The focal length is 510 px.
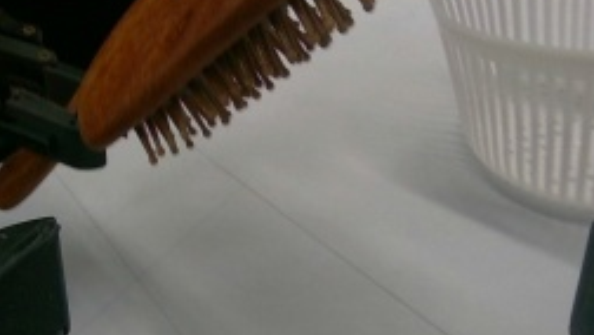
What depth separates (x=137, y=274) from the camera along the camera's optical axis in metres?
0.320

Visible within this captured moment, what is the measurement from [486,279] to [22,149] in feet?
0.721

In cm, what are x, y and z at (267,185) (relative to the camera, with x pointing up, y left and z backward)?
(-1.2, 2.0, -33.8)

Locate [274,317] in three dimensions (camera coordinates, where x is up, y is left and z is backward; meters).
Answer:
(-0.079, 0.012, -0.265)

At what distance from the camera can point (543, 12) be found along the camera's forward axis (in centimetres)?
28.6

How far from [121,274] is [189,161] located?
100mm

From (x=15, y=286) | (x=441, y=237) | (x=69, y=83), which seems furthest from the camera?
(x=441, y=237)

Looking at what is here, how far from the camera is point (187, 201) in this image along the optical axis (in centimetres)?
35.3

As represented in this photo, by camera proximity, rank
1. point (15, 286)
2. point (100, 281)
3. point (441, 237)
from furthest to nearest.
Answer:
1. point (100, 281)
2. point (441, 237)
3. point (15, 286)

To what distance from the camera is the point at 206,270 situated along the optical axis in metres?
0.305

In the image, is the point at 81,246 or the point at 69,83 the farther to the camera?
the point at 81,246

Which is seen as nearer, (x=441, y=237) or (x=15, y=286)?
(x=15, y=286)

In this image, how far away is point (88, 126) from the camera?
17.2 centimetres

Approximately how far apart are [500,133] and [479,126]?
0.043 ft

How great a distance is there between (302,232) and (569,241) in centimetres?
13.6

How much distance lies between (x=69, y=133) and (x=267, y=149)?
7.11 inches

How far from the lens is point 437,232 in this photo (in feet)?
0.884

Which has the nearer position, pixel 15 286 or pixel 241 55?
pixel 15 286

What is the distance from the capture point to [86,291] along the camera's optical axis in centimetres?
32.6

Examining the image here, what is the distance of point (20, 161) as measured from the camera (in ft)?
0.723

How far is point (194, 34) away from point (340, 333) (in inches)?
6.54

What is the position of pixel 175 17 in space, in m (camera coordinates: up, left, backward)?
(0.041, 0.034, -0.143)

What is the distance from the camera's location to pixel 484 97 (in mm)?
236
